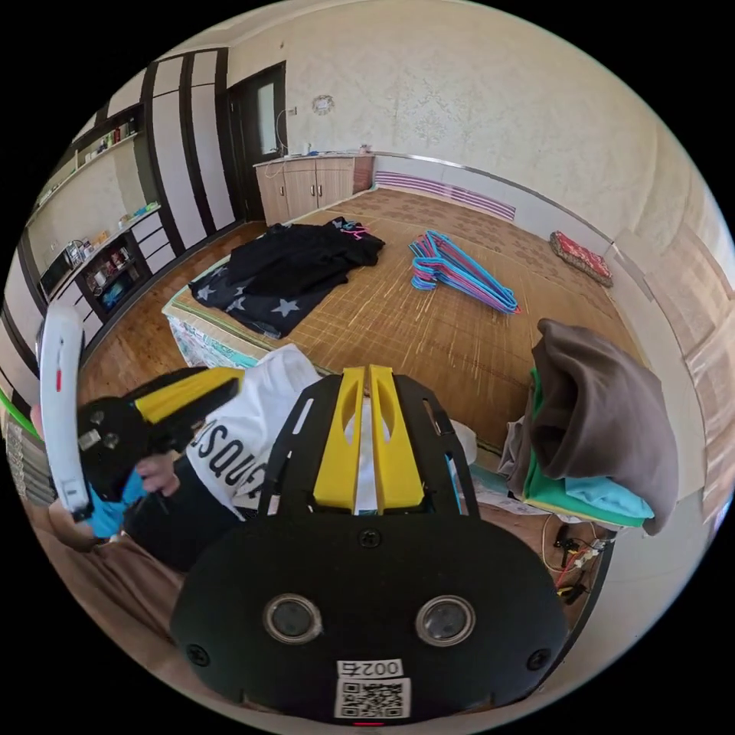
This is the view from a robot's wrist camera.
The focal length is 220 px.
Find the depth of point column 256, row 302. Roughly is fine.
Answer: 0.62 metres
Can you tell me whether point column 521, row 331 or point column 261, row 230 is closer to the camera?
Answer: Point column 521, row 331
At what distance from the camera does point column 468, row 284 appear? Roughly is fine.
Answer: 0.66 metres
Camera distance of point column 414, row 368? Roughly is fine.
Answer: 0.51 metres
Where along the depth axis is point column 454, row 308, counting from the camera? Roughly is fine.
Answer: 0.67 metres
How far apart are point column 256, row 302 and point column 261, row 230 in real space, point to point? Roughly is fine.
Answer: 3.10 metres
